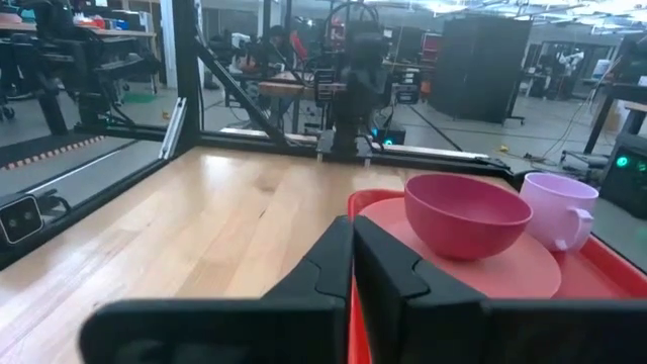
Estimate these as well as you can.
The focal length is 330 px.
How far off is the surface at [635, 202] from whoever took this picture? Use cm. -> approximately 284.3 centimetres
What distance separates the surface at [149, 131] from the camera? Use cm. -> approximately 79.0 centimetres
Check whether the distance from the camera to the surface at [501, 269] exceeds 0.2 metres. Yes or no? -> yes
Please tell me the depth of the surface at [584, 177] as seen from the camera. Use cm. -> approximately 346.8 centimetres
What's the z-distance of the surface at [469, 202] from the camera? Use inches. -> approximately 18.3 inches
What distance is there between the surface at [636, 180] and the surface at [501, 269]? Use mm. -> approximately 3589 millimetres
